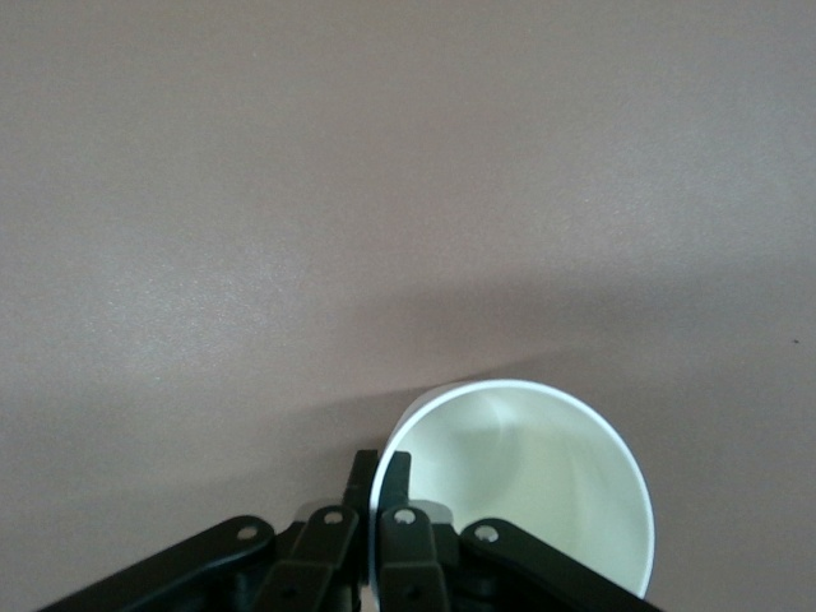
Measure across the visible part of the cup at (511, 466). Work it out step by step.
Real size ≈ 7.3 cm
Opposite edges: (394, 431), (650, 508)
Apparent size = √((650 − 394)² + (508 − 431)²) = 267 px
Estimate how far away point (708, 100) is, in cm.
21.1
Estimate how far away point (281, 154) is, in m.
0.203
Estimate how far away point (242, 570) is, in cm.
10.5
